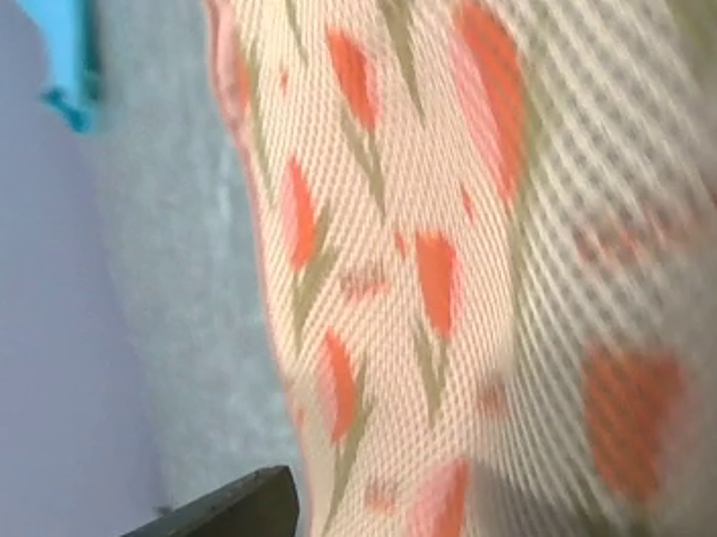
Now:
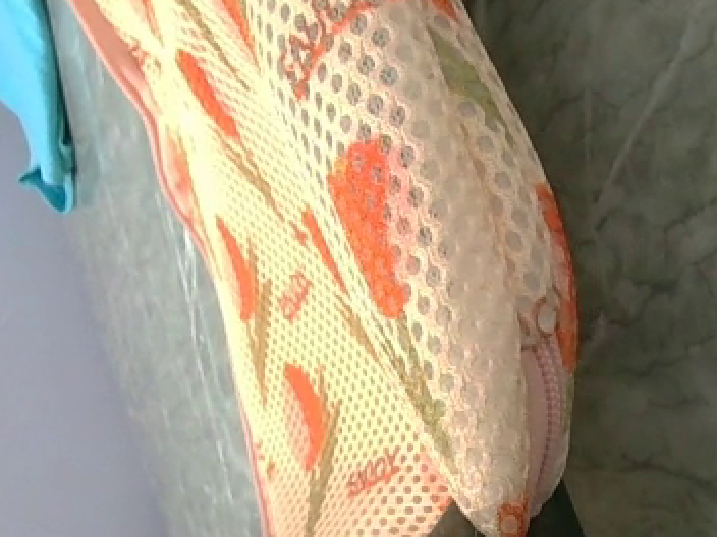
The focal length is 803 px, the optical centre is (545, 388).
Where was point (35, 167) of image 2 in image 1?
[55, 87]
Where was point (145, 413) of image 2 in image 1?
[151, 347]
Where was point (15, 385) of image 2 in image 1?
[17, 301]
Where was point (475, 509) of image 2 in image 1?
moved
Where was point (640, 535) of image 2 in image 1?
out of view
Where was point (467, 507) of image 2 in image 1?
moved
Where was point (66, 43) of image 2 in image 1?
out of view
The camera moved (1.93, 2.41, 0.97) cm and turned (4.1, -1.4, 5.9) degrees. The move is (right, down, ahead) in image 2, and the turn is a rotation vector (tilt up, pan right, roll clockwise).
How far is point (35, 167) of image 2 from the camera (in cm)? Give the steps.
In image 1: (55, 87)
Lens distortion: too large to triangulate
Estimated depth ≈ 58.7 cm
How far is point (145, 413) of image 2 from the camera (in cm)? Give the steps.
In image 1: (151, 347)
Lens distortion: small
With the camera's turn undone = (151, 347) rotated by (-4.1, 1.4, -5.9) degrees = (176, 444)
Disparity in x = 176 - 145 = 31 px
Pixels from centre = 176 - 545 = -369 px
Depth = (focal length * move right - pixels from centre * move ahead) / disparity = (803 * 1.93 - (-369) * 0.97) / 31 = (1549.79 - (-357.93)) / 31 = 1907.72 / 31 = 61.5 cm
